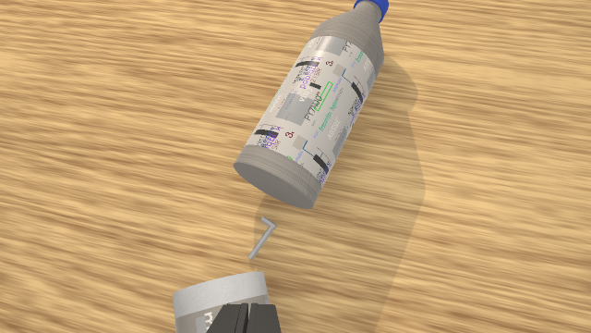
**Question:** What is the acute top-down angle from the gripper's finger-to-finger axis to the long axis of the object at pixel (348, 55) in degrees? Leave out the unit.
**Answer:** 63

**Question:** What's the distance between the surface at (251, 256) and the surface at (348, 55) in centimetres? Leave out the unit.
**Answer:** 17.2

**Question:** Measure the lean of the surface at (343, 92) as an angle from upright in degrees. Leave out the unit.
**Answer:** 53

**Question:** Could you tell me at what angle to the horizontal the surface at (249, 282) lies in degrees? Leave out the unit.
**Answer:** 52

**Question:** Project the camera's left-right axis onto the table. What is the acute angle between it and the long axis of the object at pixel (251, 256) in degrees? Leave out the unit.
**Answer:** 55

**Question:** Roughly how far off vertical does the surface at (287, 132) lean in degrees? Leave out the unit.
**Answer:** 90

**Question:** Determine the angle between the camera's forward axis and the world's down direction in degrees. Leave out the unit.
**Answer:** 22

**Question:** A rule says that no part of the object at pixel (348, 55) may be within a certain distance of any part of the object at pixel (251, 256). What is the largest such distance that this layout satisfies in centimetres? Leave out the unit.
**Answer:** 1.8

